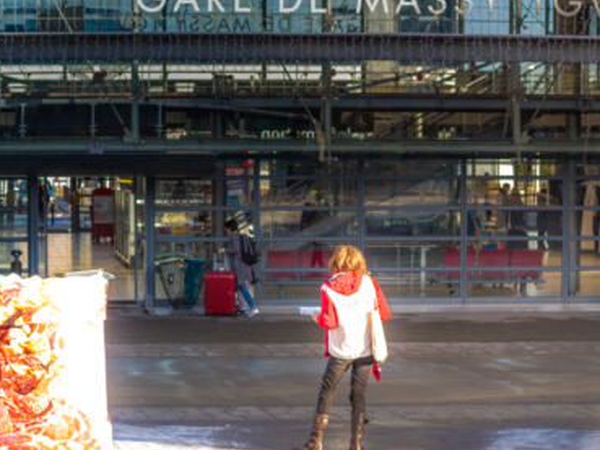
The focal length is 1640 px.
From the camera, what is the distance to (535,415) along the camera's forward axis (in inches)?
602

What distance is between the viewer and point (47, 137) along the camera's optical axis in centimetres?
2584

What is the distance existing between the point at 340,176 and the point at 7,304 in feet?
51.8

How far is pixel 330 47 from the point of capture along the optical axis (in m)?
25.3

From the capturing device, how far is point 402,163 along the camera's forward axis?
2673cm

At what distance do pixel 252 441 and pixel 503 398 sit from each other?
379cm

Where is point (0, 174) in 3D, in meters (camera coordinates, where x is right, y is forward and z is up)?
(-4.52, 25.63, 0.77)

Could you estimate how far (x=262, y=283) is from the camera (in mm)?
26756

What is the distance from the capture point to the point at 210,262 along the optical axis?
87.3 feet

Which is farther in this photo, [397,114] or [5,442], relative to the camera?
[397,114]

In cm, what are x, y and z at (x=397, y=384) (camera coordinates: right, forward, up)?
(106, 1780, -173)

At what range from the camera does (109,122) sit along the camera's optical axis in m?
26.0

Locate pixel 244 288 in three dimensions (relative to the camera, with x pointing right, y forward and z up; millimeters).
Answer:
(-847, 25683, -983)

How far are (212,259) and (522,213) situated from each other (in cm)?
517

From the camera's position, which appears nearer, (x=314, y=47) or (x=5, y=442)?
(x=5, y=442)

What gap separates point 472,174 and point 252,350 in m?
7.14

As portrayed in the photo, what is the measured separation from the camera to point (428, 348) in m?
21.4

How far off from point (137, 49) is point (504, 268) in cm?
703

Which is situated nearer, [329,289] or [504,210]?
[329,289]

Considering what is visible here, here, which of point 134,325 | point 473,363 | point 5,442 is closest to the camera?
point 5,442

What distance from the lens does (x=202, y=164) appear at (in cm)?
2540

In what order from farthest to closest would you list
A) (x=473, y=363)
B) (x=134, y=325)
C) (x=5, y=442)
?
(x=134, y=325)
(x=473, y=363)
(x=5, y=442)

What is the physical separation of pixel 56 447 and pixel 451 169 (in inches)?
637
